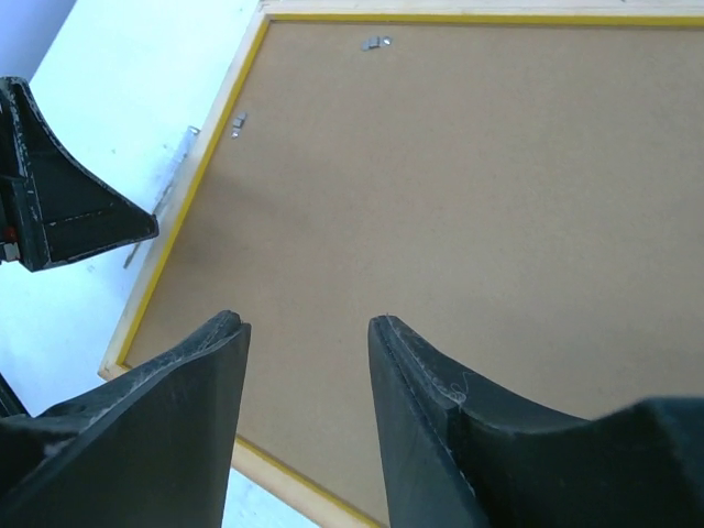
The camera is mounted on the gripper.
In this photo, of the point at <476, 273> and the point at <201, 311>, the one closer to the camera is the point at <476, 273>.
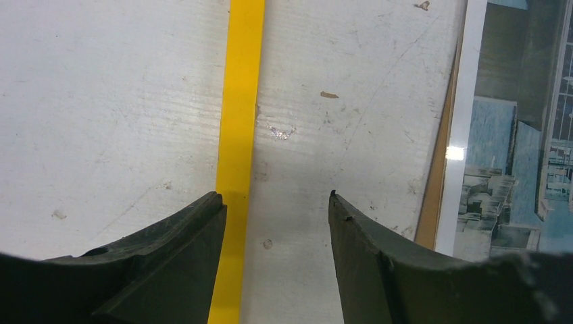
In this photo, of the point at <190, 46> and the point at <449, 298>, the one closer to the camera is the point at <449, 298>.
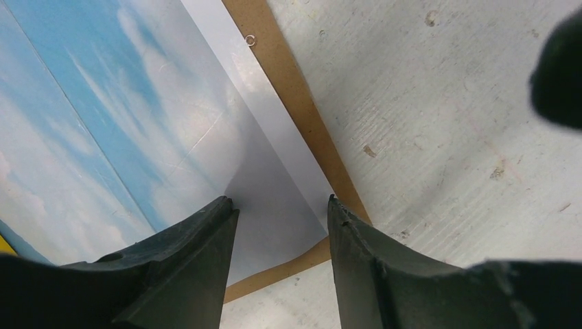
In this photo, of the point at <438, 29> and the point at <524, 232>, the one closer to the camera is the point at <438, 29>.
